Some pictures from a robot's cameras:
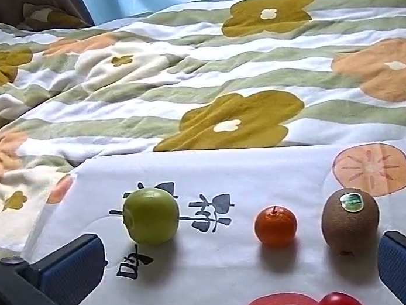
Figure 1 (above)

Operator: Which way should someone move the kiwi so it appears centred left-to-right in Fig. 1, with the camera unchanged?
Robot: Left
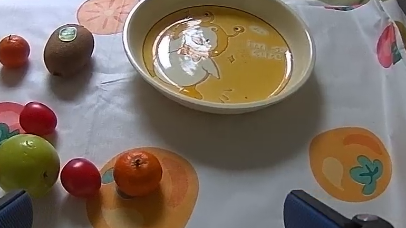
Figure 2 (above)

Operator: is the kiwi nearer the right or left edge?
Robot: Left
